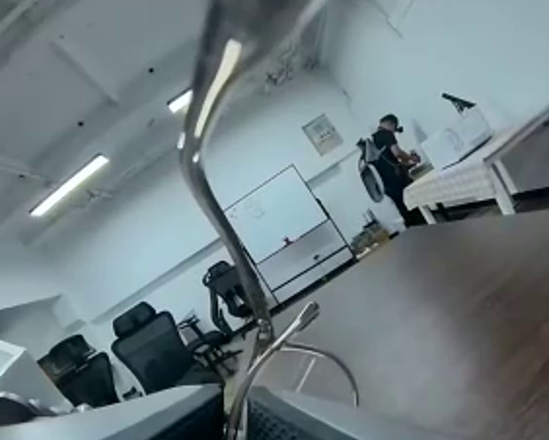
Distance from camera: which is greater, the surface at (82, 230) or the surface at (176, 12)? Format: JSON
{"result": "surface at (82, 230)"}
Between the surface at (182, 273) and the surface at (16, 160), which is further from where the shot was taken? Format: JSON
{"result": "surface at (182, 273)"}
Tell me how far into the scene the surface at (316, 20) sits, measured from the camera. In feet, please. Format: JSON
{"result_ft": 12.2}
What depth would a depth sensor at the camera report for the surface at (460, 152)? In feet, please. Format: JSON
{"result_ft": 6.3}
